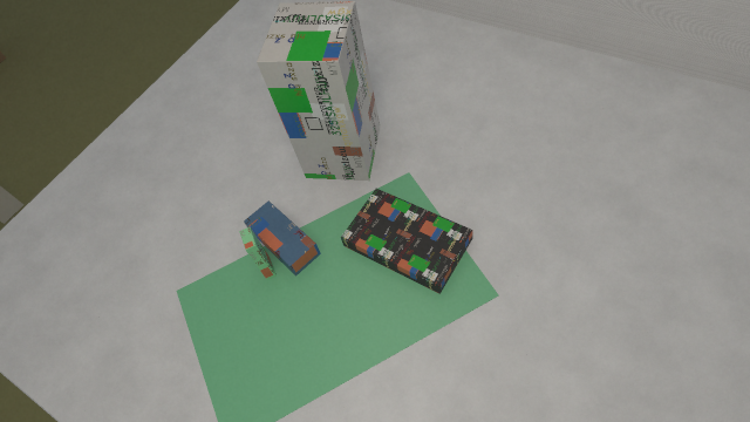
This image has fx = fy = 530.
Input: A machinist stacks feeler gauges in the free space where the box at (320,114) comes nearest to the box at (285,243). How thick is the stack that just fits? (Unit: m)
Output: Roughly 0.080 m.
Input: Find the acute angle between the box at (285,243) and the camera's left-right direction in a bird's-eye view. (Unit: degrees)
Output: Roughly 46 deg.
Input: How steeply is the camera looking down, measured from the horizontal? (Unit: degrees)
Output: Roughly 56 deg.
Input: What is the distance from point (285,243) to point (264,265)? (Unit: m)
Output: Roughly 0.048 m.
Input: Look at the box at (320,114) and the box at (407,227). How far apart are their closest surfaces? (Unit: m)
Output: Roughly 0.038 m.
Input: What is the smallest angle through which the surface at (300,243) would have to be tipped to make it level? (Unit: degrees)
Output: Roughly 0 deg.
